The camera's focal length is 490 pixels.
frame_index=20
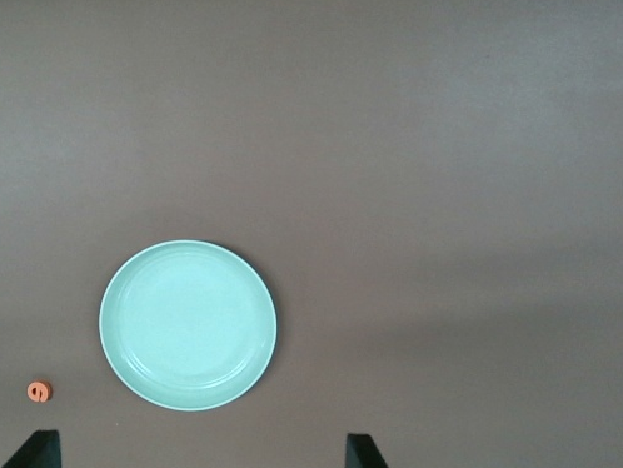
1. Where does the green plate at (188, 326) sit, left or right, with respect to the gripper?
left
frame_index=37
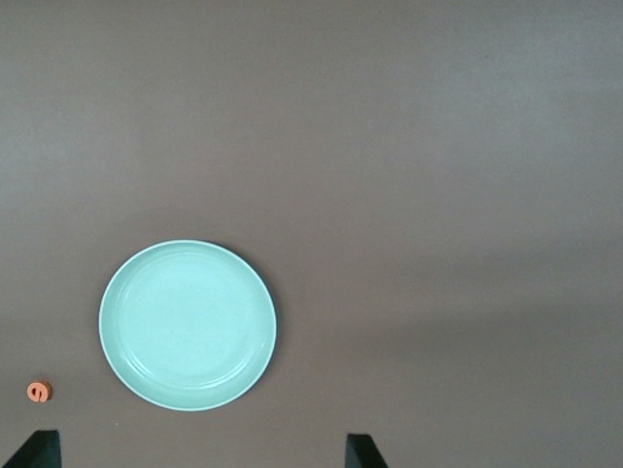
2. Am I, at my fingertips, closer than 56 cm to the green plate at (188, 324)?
yes
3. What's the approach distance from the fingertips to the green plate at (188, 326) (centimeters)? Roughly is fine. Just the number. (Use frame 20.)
39
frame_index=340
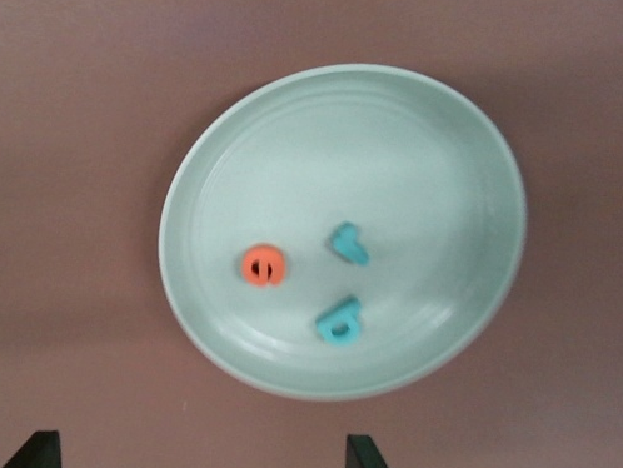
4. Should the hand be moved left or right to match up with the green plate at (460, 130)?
right
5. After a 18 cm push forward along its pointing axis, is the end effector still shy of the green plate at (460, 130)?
no
